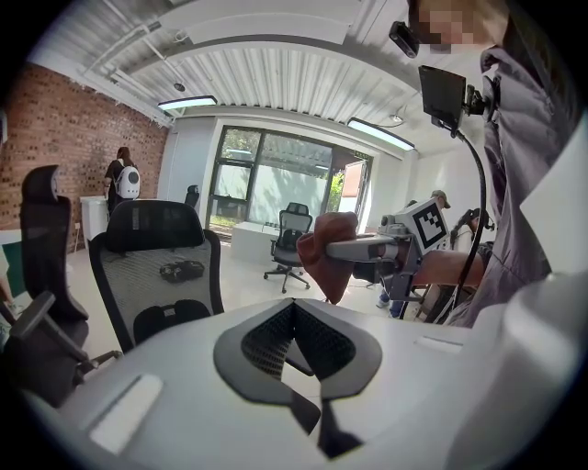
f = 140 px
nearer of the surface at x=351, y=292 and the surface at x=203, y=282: the surface at x=203, y=282
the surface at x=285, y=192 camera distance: 9.5 ft
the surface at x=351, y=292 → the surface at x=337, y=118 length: 10.4 ft
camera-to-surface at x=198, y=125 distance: 7.2 ft
